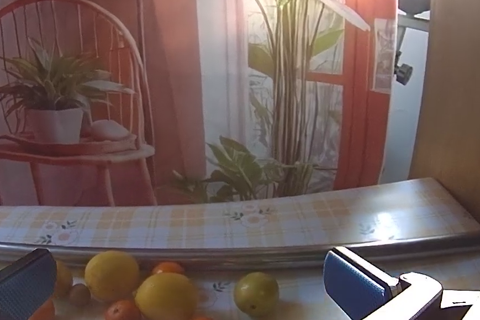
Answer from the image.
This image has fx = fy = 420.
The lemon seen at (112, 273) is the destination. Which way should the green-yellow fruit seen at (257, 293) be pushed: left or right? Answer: left
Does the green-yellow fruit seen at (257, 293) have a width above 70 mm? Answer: nope
